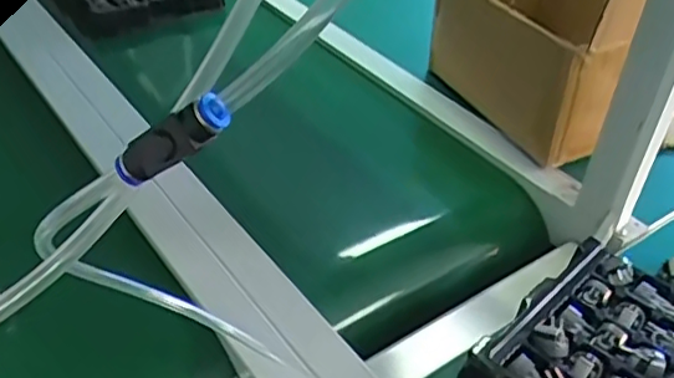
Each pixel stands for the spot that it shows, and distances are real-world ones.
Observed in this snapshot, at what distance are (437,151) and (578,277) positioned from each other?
11.33 inches

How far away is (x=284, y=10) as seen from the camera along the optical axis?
103.3cm

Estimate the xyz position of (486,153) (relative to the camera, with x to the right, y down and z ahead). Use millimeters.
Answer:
(174, -41, 804)

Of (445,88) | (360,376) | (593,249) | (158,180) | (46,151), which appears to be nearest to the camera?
(360,376)

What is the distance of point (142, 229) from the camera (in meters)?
0.678

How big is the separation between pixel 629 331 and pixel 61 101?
26.55 inches

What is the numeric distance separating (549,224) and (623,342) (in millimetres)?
211

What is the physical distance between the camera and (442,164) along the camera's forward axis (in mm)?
854

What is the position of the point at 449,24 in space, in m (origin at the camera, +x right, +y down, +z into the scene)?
(0.142, -0.207, 0.873)

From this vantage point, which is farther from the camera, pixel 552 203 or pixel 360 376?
pixel 552 203

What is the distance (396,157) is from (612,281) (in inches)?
14.00

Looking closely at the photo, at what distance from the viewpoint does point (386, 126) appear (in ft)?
2.955

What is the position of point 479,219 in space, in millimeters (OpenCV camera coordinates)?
(169, 36, 823)

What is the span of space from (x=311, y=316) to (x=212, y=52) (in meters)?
0.359

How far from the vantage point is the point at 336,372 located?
54.6cm

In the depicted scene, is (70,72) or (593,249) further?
(70,72)

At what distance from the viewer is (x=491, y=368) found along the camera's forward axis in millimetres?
530

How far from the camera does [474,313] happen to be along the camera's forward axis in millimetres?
796

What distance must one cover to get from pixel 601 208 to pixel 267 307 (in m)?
0.353

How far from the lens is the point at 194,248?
2.148ft

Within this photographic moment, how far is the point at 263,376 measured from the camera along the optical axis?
1.769ft

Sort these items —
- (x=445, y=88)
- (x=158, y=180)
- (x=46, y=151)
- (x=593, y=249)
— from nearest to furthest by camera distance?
(x=593, y=249) → (x=158, y=180) → (x=46, y=151) → (x=445, y=88)

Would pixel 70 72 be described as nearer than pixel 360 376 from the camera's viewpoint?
No
